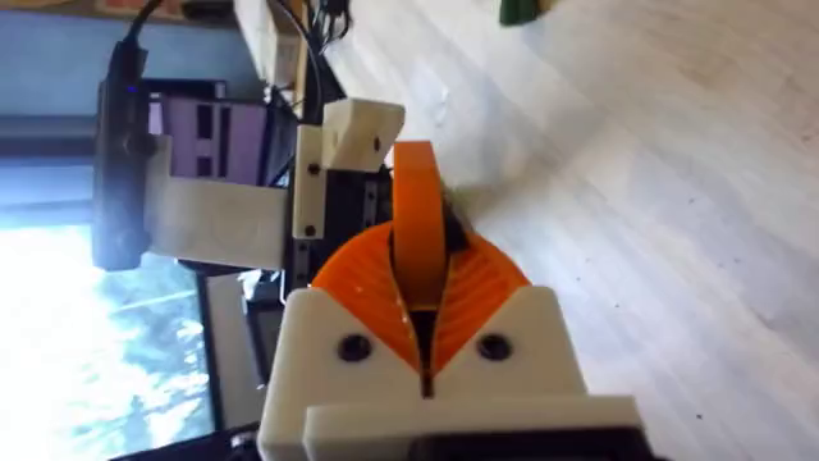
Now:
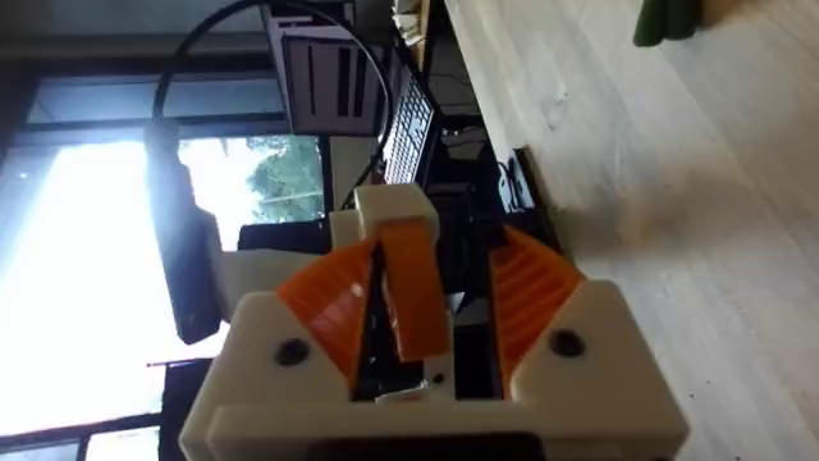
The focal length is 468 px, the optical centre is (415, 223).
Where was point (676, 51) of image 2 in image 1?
[527, 34]
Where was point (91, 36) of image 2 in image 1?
out of view
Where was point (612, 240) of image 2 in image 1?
[499, 193]
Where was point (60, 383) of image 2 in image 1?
out of view
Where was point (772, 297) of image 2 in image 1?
[616, 176]
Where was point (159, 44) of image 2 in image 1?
out of view
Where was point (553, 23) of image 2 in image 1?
[432, 44]
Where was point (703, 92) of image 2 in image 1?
[550, 56]
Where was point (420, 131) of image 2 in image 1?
hidden
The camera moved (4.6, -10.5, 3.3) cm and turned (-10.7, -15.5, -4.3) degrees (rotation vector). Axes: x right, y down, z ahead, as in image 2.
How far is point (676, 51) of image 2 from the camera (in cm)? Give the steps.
Same point in image 1: (527, 34)
Lens distortion: small
Without the rotation = (527, 34) rotated by (10.7, 15.5, 4.3) degrees = (718, -93)
Parallax in y = -93 − 51 = -144 px
Pixels from centre = -93 − 223 = -316 px
Depth = (focal length × move down − pixels from centre × move ahead) ÷ parallax = (468 × (-10.5) − (-316) × 3.3) ÷ (-144) = (-4914 − (-1042.8)) ÷ (-144) = -3871.2 ÷ (-144) = 26.9 cm
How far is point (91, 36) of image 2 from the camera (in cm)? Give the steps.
Same point in image 1: out of view, so can't triangulate
Depth ≈ 328.2 cm
